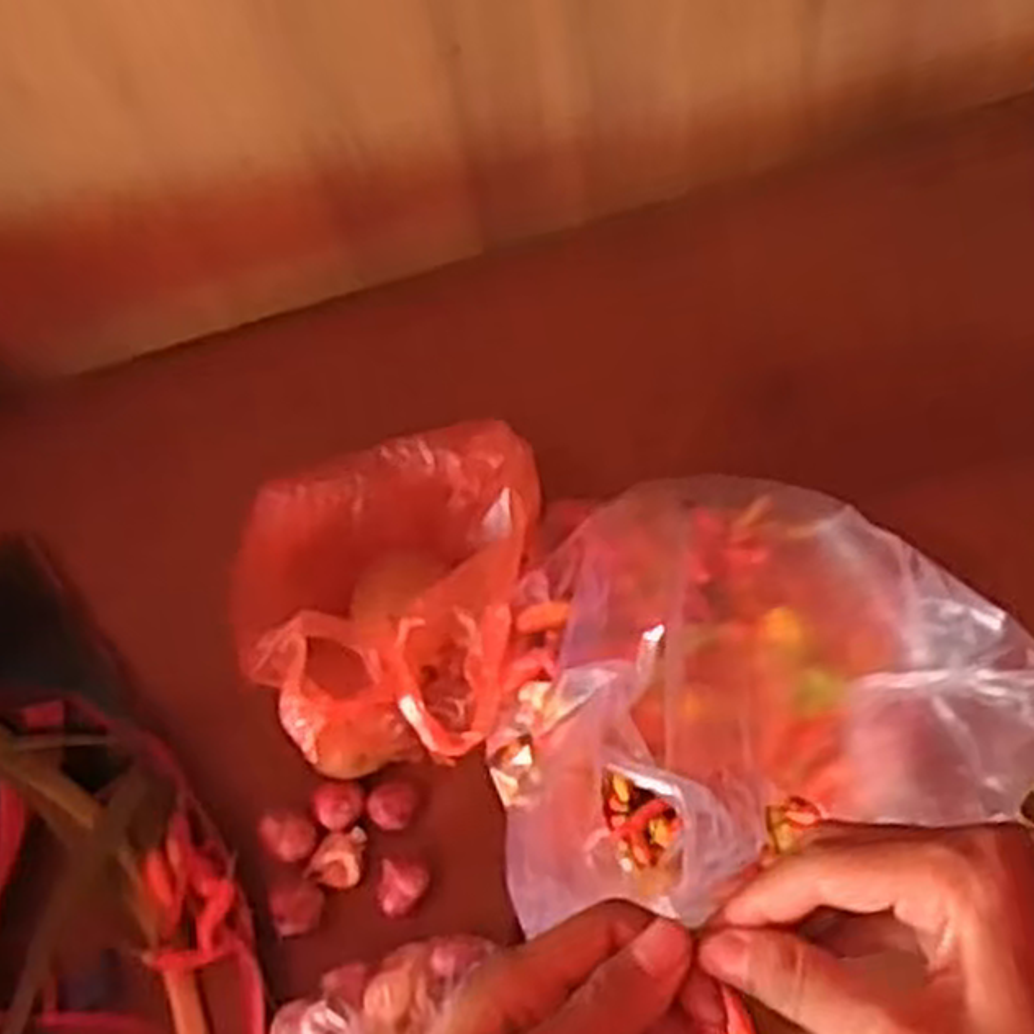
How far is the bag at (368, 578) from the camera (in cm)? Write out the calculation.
Endpoints: (383, 442), (383, 766)
Actual size ≈ 16.9 cm
Apparent size = 766 − 442 = 324 px
Focal length ≈ 1280 px
Depth = focal length × actual size / apparent size = 1280 × 16.9 / 324 = 66.8 cm
